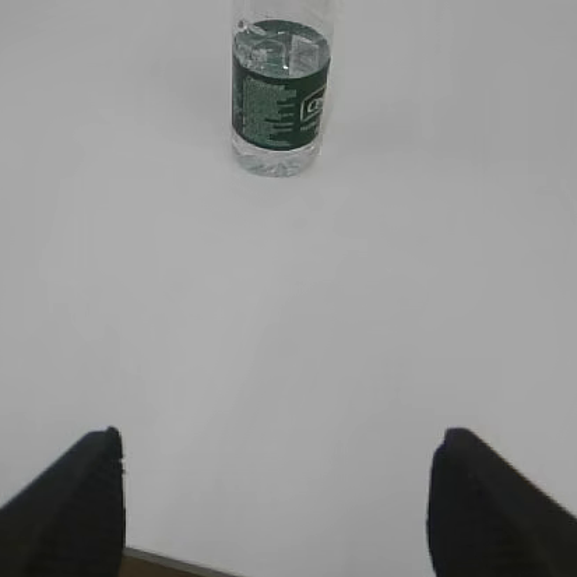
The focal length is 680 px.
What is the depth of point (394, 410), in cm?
37.3
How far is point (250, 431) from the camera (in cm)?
36.0
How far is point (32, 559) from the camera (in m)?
0.08
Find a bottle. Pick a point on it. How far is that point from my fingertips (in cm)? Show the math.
Where the fingertips would meet: pixel (275, 454), depth ~ 12.1 cm
Bottle: pixel (281, 99), depth ~ 41.8 cm
Forward = object depth - fingertip depth = 41.8 - 12.1 = 29.7 cm
Right of the fingertips ~ 0.1 cm
Down from the fingertips ~ -15.4 cm
Distance = sqrt(forward**2 + right**2 + down**2) = sqrt(29.7**2 + 0.1**2 + (-15.4)**2) = 33.5 cm
